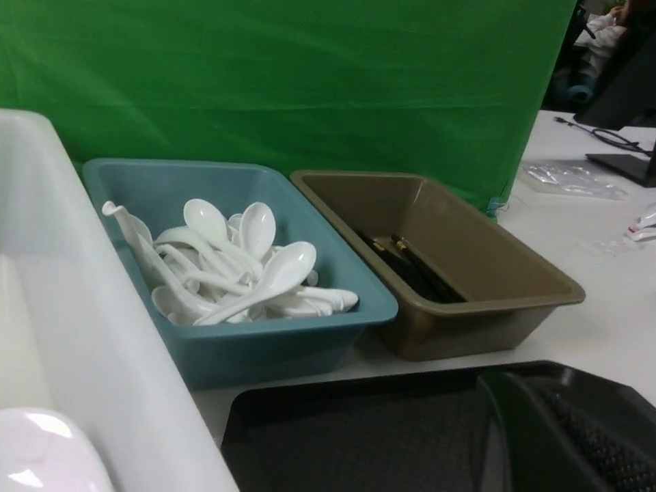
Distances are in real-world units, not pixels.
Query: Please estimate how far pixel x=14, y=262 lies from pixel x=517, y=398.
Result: 59.8 centimeters
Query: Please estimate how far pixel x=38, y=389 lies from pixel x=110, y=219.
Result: 15.2 centimeters
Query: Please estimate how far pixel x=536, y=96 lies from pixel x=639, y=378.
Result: 38.7 centimeters
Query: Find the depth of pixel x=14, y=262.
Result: 59.0 centimeters
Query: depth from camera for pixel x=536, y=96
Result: 86.1 centimeters
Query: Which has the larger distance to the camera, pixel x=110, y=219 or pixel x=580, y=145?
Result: Pixel x=580, y=145
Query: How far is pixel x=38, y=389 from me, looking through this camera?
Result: 46.7 centimeters
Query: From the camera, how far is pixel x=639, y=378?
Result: 71.2 centimeters
